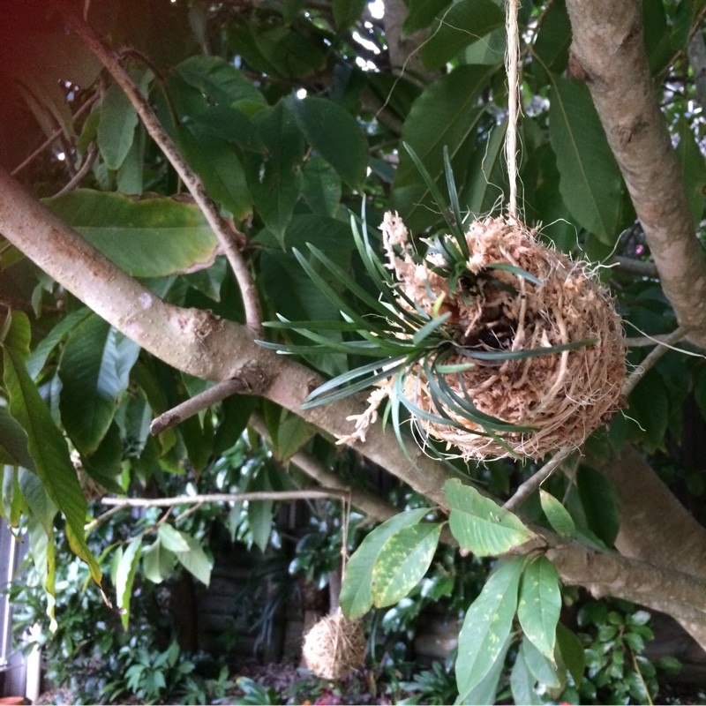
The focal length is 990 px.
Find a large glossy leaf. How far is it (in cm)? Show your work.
Position in the image: (140, 231)
Endpoints: (45, 201), (214, 252)
Size in the image = √((214 − 45)² + (252 − 201)²) = 177 px
Physical size ≈ 16.2 cm
Distance = focal length × physical size / size in the image = 990 × 16.2 / 177 = 90.6 cm
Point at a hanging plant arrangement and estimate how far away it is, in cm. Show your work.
Position in the image: (474, 338)
Endpoints: (270, 322), (622, 378)
Size in the image = √((622 − 270)² + (378 − 322)²) = 356 px
Physical size ≈ 24.2 cm
Distance = focal length × physical size / size in the image = 990 × 24.2 / 356 = 67.3 cm
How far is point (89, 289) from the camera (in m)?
0.803
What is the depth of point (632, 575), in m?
0.914
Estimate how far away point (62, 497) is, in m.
0.828
